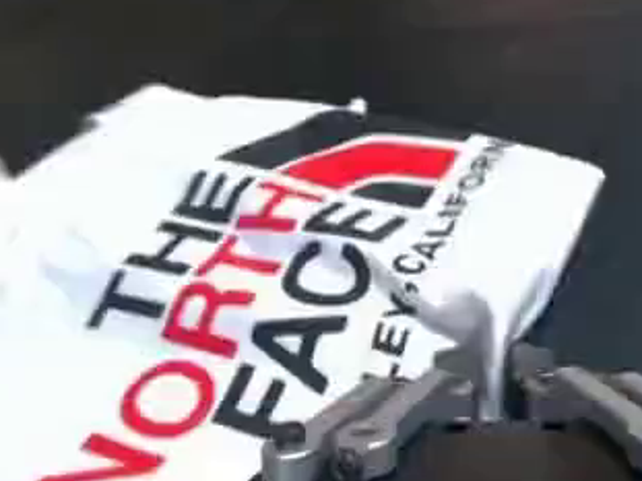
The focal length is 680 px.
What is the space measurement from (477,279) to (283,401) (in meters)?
0.08

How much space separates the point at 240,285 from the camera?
0.894ft

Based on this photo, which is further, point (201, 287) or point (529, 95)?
point (529, 95)

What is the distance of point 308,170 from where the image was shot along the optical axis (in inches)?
12.00

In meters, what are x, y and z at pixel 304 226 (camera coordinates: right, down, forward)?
(-0.006, -0.006, 0.280)

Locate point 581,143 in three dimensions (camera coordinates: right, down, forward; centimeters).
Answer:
(12.9, -4.8, 31.7)

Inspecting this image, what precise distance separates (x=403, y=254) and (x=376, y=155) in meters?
0.07

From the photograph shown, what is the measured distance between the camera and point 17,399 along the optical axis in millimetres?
279

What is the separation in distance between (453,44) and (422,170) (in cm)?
18.7

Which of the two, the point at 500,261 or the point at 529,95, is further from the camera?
the point at 529,95

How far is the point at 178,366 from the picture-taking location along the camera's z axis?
0.26 m

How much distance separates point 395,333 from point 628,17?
280 mm

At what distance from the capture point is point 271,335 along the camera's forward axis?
0.25 metres

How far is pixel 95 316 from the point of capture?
0.955ft

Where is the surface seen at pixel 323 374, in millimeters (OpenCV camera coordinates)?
(2, 45, 237)

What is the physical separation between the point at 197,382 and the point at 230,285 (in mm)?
39

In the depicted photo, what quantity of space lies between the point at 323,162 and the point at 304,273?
0.207 feet

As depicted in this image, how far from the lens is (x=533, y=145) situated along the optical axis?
32.9 cm

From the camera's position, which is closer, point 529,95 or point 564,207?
point 564,207

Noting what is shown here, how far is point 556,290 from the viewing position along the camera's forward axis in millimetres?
256

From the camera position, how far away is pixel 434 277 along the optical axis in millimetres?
239
